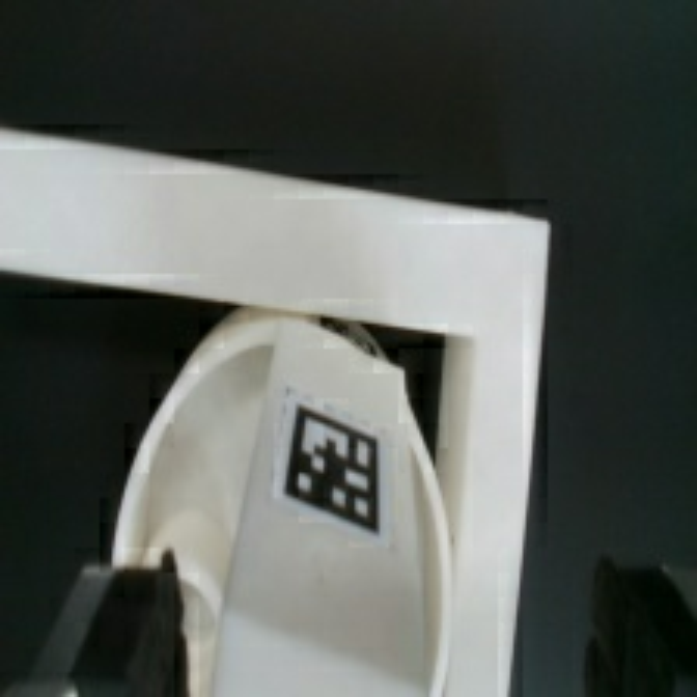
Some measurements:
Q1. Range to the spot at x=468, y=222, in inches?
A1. 5.6 in.

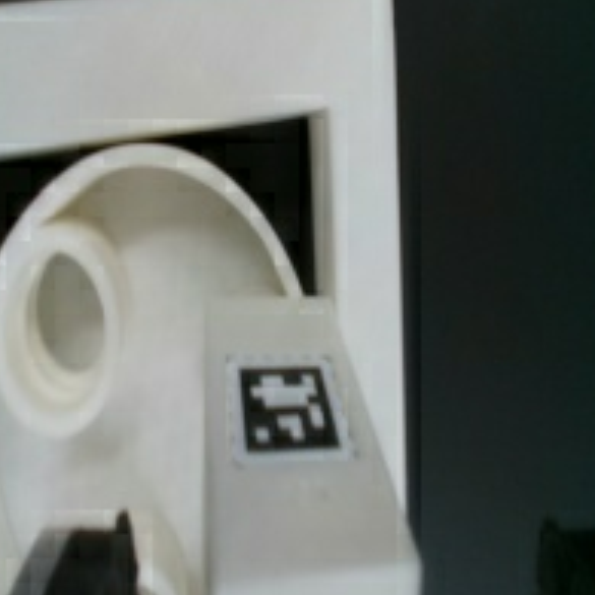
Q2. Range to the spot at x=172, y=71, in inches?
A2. 5.2 in.

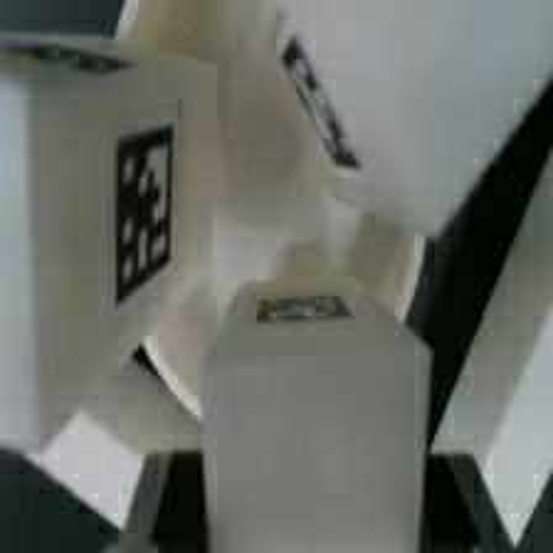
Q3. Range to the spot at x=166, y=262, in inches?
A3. 3.9 in.

